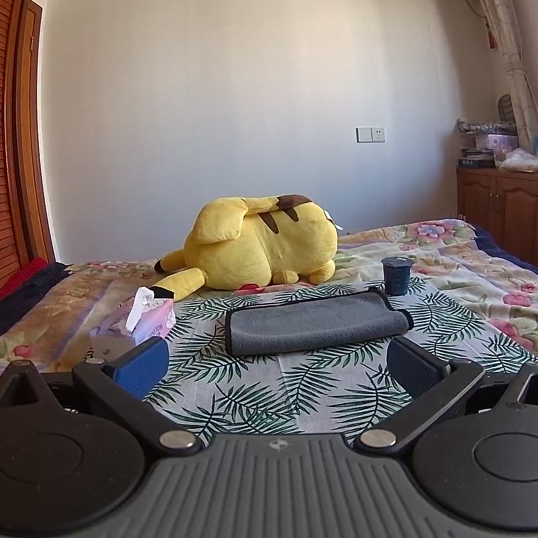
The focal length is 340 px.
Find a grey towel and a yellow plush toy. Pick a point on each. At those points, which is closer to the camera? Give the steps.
Grey towel: at (316, 324), depth ≈ 54.8 cm
Yellow plush toy: at (263, 245), depth ≈ 82.0 cm
Depths: 54.8 < 82.0
Closer to the camera: grey towel
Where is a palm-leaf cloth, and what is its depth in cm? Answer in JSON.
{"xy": [300, 383], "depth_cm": 41.4}
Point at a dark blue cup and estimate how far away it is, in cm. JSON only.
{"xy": [396, 275], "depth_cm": 65.2}
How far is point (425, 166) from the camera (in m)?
1.850
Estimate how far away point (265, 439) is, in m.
0.060
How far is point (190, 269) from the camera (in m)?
0.777
